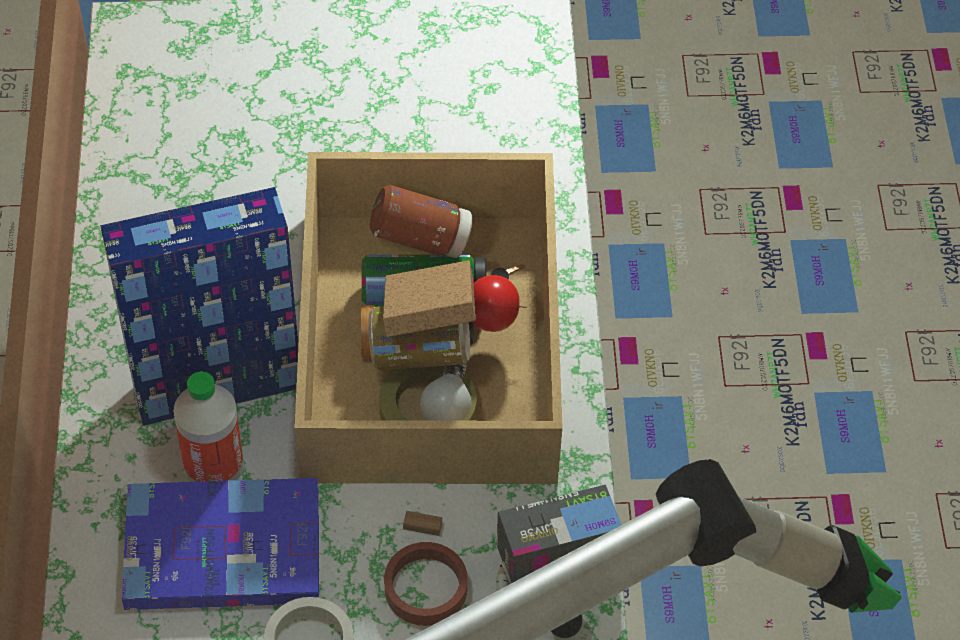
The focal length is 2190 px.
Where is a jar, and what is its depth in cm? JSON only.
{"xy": [420, 222], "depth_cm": 260.7}
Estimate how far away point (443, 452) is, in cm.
249.7
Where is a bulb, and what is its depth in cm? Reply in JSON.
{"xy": [447, 396], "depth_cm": 252.2}
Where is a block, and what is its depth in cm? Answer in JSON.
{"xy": [422, 523], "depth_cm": 250.7}
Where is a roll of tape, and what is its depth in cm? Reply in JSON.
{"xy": [419, 554], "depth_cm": 248.5}
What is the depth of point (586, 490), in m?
2.463
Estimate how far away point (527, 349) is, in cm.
266.1
